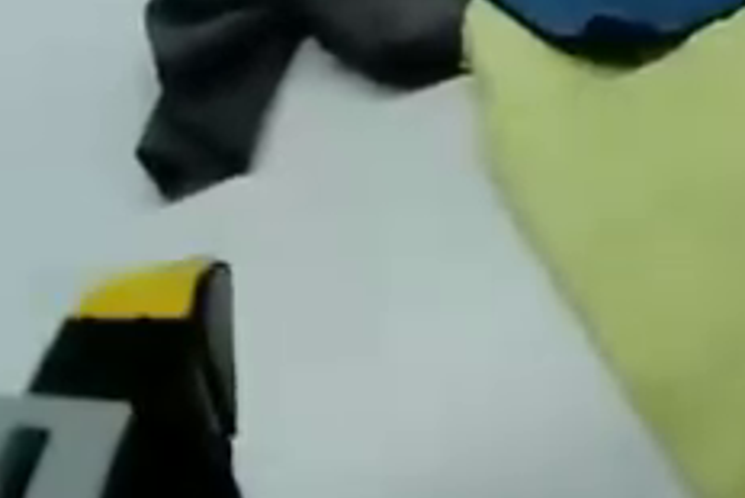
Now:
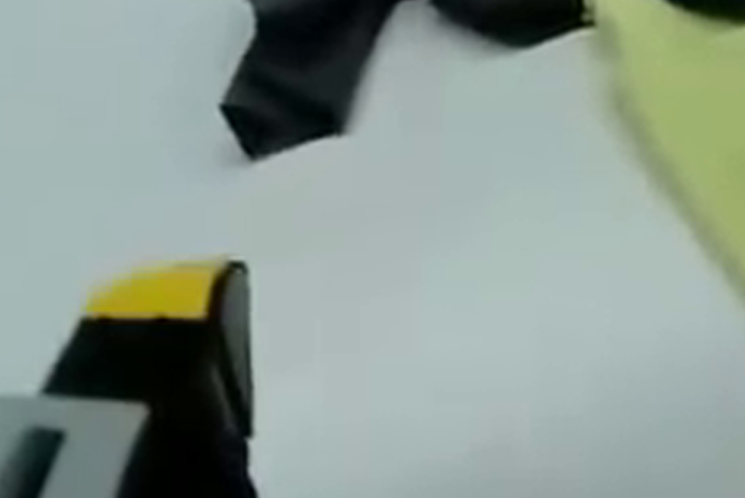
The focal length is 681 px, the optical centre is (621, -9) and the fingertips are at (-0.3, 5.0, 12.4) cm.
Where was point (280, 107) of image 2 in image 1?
[194, 149]
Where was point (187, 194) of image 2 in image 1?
[107, 232]
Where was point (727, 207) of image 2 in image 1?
[594, 271]
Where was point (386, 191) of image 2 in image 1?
[291, 232]
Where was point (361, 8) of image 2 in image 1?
[263, 50]
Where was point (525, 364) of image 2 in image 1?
[414, 408]
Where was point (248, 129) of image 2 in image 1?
[163, 171]
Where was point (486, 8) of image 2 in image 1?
[370, 55]
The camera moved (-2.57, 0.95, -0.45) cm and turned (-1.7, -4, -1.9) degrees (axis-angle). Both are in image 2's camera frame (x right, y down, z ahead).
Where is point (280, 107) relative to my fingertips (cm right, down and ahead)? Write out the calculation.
In image 1: (194, 149)
Lens distortion: too large to triangulate
Depth by eye ≈ 22.8 cm
Right of the camera ≈ -12.7 cm
Down from the camera ≈ 4.3 cm
From the fingertips = (right, down, depth) − fingertips = (-12.7, 4.3, 22.8) − (-0.3, 5.0, 12.4) = (-12.4, -0.7, 10.4) cm
Between the fingers? no
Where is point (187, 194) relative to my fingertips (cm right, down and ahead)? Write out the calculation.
In image 1: (107, 232)
Lens distortion: too large to triangulate
Depth by eye ≈ 20.3 cm
Right of the camera ≈ -15.8 cm
Down from the camera ≈ 7.4 cm
From the fingertips = (right, down, depth) − fingertips = (-15.8, 7.4, 20.3) − (-0.3, 5.0, 12.4) = (-15.5, 2.4, 7.9) cm
Between the fingers? no
